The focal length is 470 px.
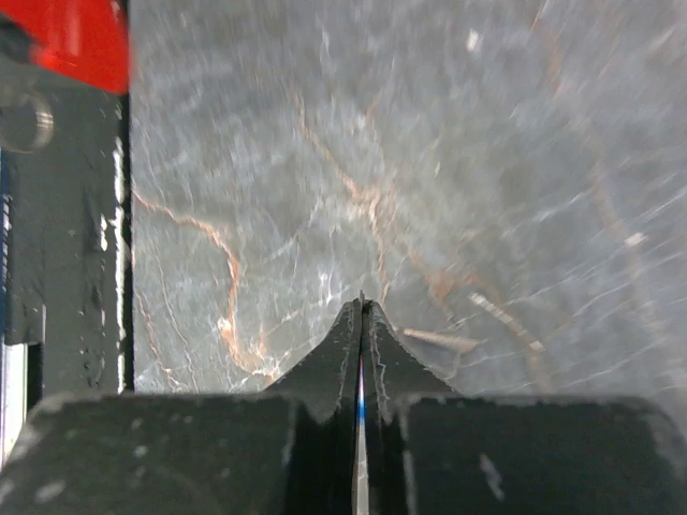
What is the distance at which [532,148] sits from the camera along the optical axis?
0.18 metres

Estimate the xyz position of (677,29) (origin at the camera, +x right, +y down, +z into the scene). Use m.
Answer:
(0.135, -0.092, 0.179)

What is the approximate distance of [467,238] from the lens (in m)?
0.18

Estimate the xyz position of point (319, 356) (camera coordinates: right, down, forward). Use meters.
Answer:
(-0.005, 0.021, 0.097)

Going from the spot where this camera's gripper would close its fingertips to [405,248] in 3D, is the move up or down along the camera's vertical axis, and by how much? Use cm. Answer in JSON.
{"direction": "up", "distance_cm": 2.1}

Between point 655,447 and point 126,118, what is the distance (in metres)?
0.24

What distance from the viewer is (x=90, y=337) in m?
0.21

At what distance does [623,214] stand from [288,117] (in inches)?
5.68

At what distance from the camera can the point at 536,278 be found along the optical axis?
0.18 meters

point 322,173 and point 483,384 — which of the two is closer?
point 483,384

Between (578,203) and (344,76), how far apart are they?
0.11 meters

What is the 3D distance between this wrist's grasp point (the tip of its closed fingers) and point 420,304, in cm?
4.4

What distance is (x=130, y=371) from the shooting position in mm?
206

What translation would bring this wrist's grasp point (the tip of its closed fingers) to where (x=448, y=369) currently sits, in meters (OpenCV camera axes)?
(0.035, 0.027, 0.031)

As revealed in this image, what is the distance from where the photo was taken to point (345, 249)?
194 millimetres

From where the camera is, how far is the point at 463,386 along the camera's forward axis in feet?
0.59

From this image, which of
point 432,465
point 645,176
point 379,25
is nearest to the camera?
point 432,465

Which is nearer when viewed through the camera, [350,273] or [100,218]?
[350,273]

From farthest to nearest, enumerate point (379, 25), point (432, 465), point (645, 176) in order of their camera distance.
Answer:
point (379, 25), point (645, 176), point (432, 465)

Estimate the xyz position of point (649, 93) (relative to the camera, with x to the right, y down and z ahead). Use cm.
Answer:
(12.3, -6.6, 17.8)

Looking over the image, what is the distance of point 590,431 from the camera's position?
0.100ft

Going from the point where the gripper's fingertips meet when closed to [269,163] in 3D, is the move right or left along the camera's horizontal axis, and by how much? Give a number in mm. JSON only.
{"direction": "left", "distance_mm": 38}

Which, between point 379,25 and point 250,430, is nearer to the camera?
point 250,430

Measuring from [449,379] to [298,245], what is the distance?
8.2 centimetres

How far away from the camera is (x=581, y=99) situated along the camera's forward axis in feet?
0.60

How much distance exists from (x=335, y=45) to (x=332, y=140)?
0.04 metres

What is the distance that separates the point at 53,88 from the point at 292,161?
0.13 meters
